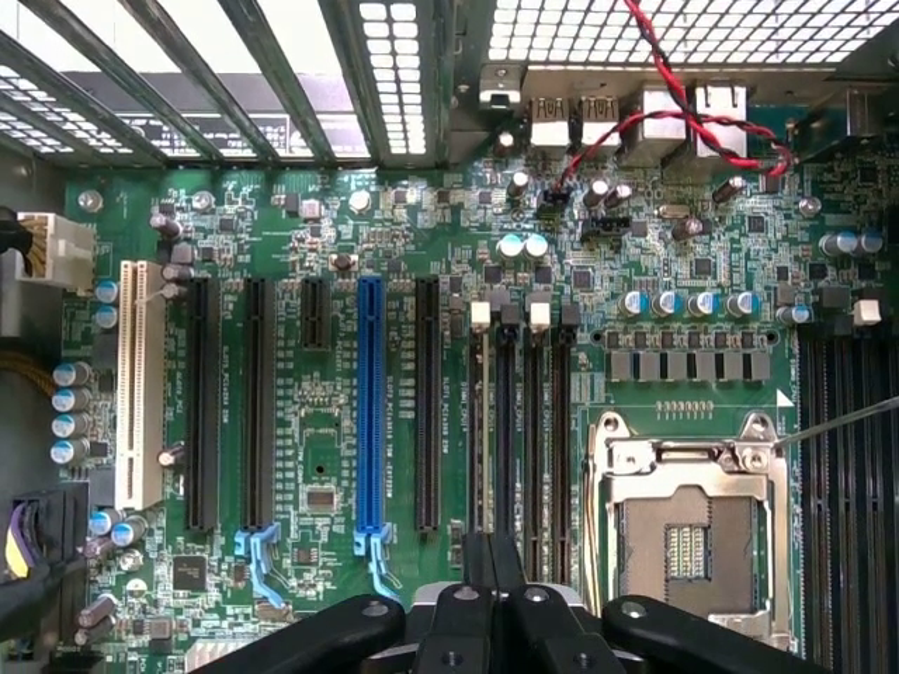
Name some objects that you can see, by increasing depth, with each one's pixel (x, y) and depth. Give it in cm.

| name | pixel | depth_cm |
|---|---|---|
| white PCI slot | [142, 311] | 18.9 |
| silver capacitor | [76, 372] | 19.4 |
| silver capacitor | [104, 605] | 19.6 |
| black PCIe slot | [256, 494] | 19.7 |
| silver capacitor | [166, 226] | 19.7 |
| green motherboard | [375, 334] | 19.8 |
| silver capacitor | [597, 191] | 19.8 |
| black PCIe slot | [506, 344] | 19.8 |
| silver capacitor | [519, 183] | 19.8 |
| silver capacitor | [618, 195] | 19.8 |
| black RAM slot | [315, 292] | 19.9 |
| silver capacitor | [733, 186] | 19.9 |
| black RAM slot | [204, 364] | 19.9 |
| silver capacitor | [666, 304] | 20.0 |
| silver capacitor | [739, 305] | 20.0 |
| silver capacitor | [843, 243] | 20.2 |
| black PCIe slot | [561, 511] | 20.3 |
| black PCIe slot | [429, 347] | 20.3 |
| black PCIe slot | [475, 379] | 20.4 |
| black RAM slot | [533, 395] | 20.4 |

